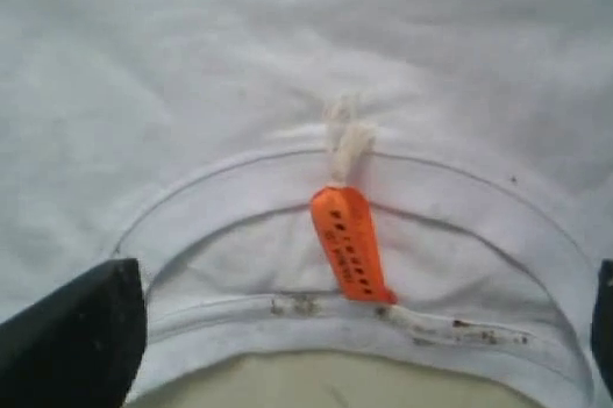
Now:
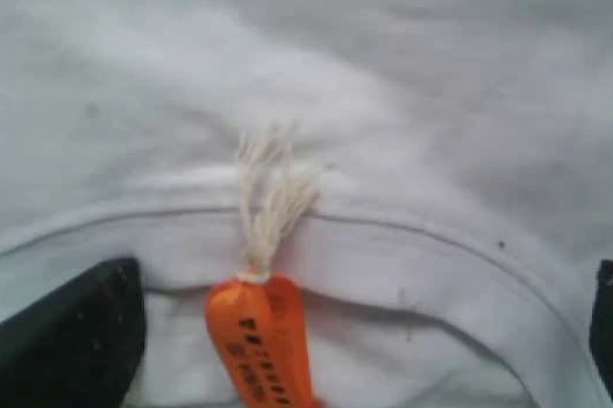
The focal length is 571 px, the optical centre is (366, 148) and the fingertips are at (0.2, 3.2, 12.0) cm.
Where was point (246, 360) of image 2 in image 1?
[337, 245]
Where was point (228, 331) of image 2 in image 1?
[324, 221]
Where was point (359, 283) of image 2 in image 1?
[408, 201]
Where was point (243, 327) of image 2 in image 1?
[333, 216]
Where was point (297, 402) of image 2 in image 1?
[374, 286]
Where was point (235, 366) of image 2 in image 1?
[331, 250]
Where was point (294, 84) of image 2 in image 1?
[355, 70]
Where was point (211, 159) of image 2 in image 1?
[308, 119]
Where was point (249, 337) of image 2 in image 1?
[337, 225]
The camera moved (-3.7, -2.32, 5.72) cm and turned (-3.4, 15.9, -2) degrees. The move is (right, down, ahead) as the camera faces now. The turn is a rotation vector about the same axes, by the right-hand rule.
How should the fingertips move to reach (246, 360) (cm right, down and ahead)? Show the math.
Match in image 1: (337, 245)
Lens distortion: small
With the camera's turn undone = (337, 245) rotated by (3.4, -15.9, 2) degrees = (169, 211)
Parallax in y = 211 − 360 = -149 px
Pixels from centre = 211 − 148 = 63 px
Depth = (focal length × move down − pixels from centre × move ahead) / parallax = (571 × (-2.32) − 63 × 5.72) / (-149) = (-1324.72 − 360.36) / (-149) = -1685.08 / (-149) = 11.3 cm
Right of the camera = (x − centre x) × depth / focal length = (246 − 366) × 11.3 / 571 = -2.4 cm
Down from the camera = (y − centre y) × depth / focal length = (360 − 148) × 11.3 / 571 = 4.2 cm
From the fingertips = (right, down, depth) − fingertips = (-2.4, 4.2, 11.3) − (0.2, 3.2, 12.0) = (-2.6, 1.0, -0.7) cm
Is that point where the fingertips would close? maybe
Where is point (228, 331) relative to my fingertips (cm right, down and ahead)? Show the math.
Match in image 1: (324, 221)
Lens distortion: small
With the camera's turn undone = (324, 221) rotated by (3.4, -15.9, 2) degrees = (156, 186)
Parallax in y = 186 − 331 = -145 px
Pixels from centre = 186 − 148 = 38 px
Depth = (focal length × move down − pixels from centre × move ahead) / parallax = (571 × (-2.32) − 38 × 5.72) / (-145) = (-1324.72 − 217.36) / (-145) = -1542.08 / (-145) = 10.6 cm
Right of the camera = (x − centre x) × depth / focal length = (228 − 366) × 10.6 / 571 = -2.6 cm
Down from the camera = (y − centre y) × depth / focal length = (331 − 148) × 10.6 / 571 = 3.4 cm
From the fingertips = (right, down, depth) − fingertips = (-2.6, 3.4, 10.6) − (0.2, 3.2, 12.0) = (-2.8, 0.2, -1.4) cm
Is that point where the fingertips would close? maybe
